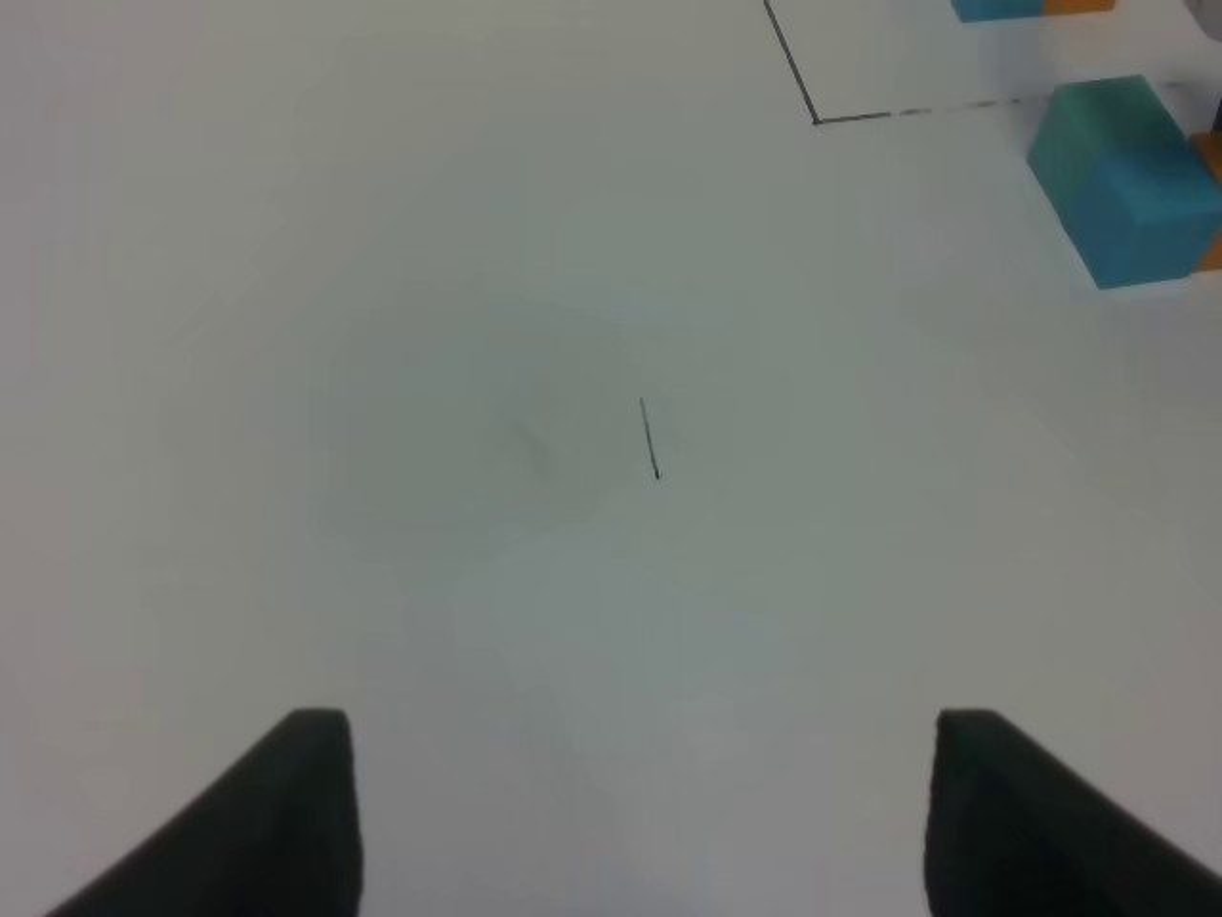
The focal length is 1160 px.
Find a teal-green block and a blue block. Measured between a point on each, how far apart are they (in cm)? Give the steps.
Teal-green block: at (1100, 115), depth ≈ 44.5 cm
Blue block: at (1142, 220), depth ≈ 41.7 cm
Difference in the image plane ≈ 4.5 cm
Depth difference = 44.5 - 41.7 = 2.8 cm
Distance = sqrt(difference in the image plane^2 + depth difference^2) = sqrt(4.5^2 + 2.8^2) = 5.3 cm
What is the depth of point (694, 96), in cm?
50.0
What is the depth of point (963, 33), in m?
0.53
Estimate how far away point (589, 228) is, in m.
0.46
